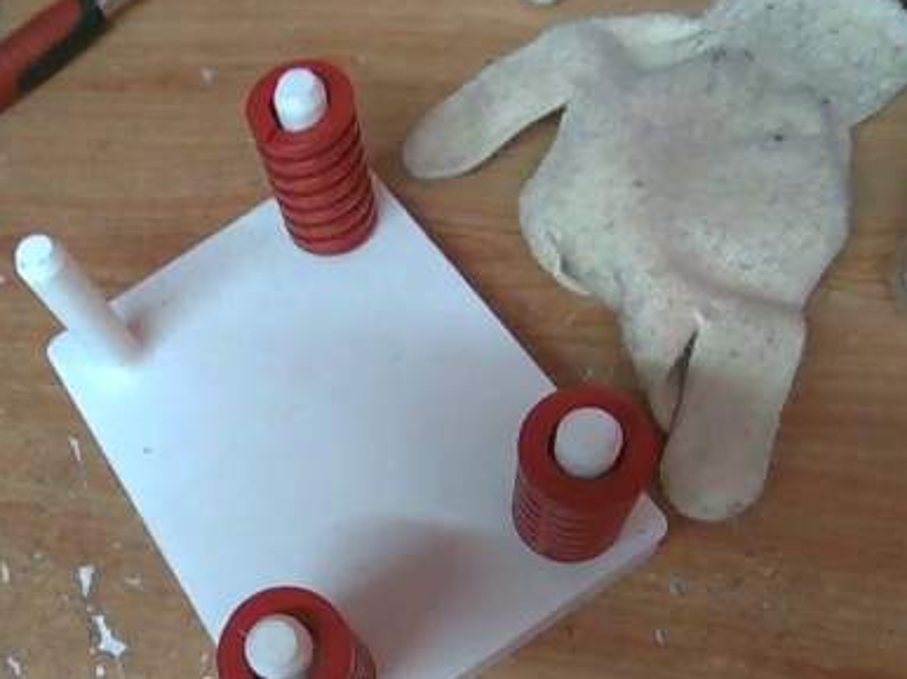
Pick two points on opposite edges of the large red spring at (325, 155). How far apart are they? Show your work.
Physical size ~ 2.7 cm
Edges: (267, 168), (363, 147)
Size in the image = sqrt((363 - 267)**2 + (168 - 147)**2) = 98 px
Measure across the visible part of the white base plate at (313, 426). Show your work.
Physical size ~ 11.9 cm
Edges: (172, 569), (515, 344)
Size in the image = sqrt((515 - 172)**2 + (569 - 344)**2) = 410 px
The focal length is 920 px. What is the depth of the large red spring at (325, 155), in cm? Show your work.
Distance from the camera = focal length * physical size / size in the image = 920 * 2.7 / 98 = 25.3 cm
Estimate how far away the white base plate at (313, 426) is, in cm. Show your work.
Distance from the camera = focal length * physical size / size in the image = 920 * 11.9 / 410 = 26.7 cm
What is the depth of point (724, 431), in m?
0.245
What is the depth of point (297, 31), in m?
0.339
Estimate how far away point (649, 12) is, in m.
0.304
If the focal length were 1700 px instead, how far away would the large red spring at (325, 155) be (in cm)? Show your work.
Distance from the camera = focal length * physical size / size in the image = 1700 * 2.7 / 98 = 46.8 cm
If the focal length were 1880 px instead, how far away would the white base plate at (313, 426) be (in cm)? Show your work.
Distance from the camera = focal length * physical size / size in the image = 1880 * 11.9 / 410 = 54.6 cm
